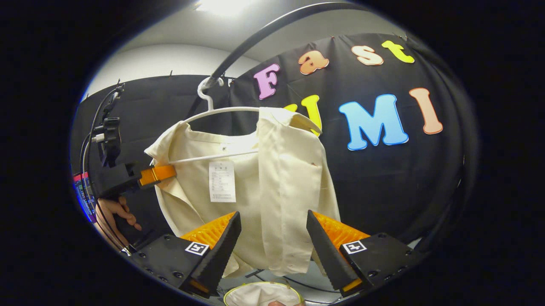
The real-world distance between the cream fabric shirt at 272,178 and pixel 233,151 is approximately 0.103 meters.
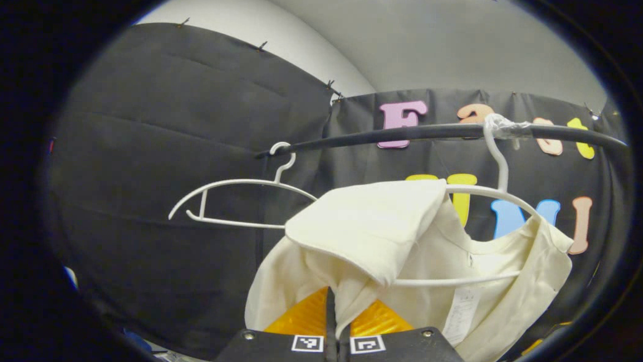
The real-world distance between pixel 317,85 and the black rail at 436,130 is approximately 1.346 meters.
